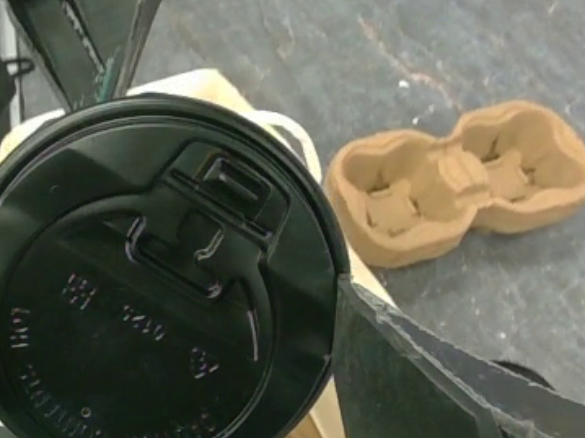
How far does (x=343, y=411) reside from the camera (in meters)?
0.142

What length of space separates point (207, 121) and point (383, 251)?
1.421ft

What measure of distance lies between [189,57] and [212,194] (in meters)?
0.611

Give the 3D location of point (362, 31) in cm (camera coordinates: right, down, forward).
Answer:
(7.1, -20.1, 78.0)

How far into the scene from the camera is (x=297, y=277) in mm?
151

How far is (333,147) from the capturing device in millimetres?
689

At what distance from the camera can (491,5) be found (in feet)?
2.709

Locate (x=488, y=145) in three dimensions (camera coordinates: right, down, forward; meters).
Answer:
(0.165, -0.064, 0.650)

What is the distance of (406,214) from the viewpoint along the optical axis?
61.8 centimetres

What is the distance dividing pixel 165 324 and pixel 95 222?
1.03 inches

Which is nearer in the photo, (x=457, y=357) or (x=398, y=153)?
(x=457, y=357)

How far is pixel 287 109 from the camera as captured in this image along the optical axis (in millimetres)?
708

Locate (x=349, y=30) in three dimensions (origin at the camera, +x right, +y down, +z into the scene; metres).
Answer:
(0.058, -0.202, 0.777)

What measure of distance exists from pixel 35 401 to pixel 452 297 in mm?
518

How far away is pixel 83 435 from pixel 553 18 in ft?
2.615

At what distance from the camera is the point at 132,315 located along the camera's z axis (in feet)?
0.477

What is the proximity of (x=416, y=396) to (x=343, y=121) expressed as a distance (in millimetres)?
619

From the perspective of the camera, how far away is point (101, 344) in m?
0.144

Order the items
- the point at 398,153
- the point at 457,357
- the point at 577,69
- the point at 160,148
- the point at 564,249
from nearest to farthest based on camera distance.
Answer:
the point at 457,357, the point at 160,148, the point at 398,153, the point at 564,249, the point at 577,69

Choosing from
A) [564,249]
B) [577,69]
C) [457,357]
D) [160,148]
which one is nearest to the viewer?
[457,357]

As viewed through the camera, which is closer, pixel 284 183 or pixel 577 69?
pixel 284 183

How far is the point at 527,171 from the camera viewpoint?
2.129 ft

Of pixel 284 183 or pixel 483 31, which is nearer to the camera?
pixel 284 183
